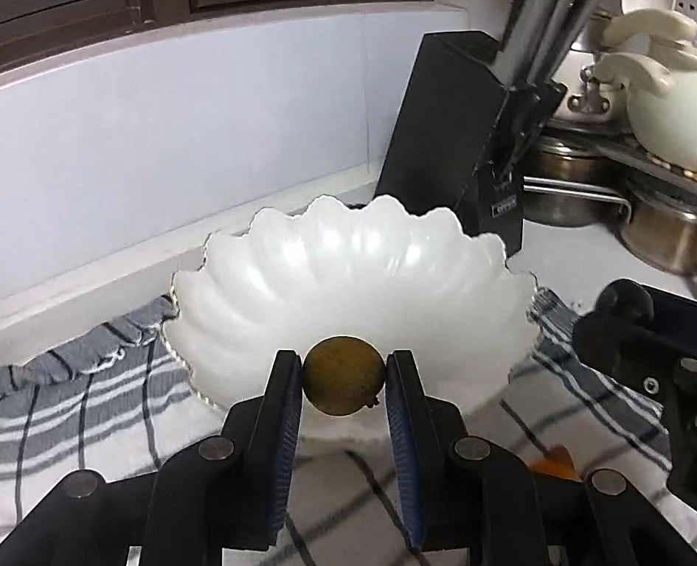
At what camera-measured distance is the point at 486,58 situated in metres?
0.347

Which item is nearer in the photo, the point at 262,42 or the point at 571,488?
the point at 571,488

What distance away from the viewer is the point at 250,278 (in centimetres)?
41.2

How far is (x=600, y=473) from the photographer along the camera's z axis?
0.228 ft

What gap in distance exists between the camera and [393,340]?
37.8 centimetres

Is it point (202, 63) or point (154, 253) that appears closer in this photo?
point (202, 63)

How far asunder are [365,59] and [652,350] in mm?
455

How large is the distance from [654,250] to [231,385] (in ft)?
1.553

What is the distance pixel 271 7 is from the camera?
0.429 metres

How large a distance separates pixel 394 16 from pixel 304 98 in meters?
0.152

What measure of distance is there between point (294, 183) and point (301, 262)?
0.110m

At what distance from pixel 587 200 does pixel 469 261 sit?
0.232m

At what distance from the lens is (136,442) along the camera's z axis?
301 millimetres

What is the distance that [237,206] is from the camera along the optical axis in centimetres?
46.6

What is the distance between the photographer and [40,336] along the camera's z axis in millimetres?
361

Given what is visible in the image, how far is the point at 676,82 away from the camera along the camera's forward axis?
31.9 centimetres

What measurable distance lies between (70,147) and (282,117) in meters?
0.216

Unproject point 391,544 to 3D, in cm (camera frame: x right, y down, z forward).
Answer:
(2.6, 16.0, 24.4)

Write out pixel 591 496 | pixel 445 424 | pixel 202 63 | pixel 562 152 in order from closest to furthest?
pixel 591 496
pixel 445 424
pixel 202 63
pixel 562 152

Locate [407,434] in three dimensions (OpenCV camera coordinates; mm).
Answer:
(12, 31, 89)

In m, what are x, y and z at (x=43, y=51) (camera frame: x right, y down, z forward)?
(-0.297, -0.218, 0.323)

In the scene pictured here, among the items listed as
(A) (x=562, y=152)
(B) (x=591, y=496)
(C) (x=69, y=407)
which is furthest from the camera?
(A) (x=562, y=152)

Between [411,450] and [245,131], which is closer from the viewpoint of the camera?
[411,450]
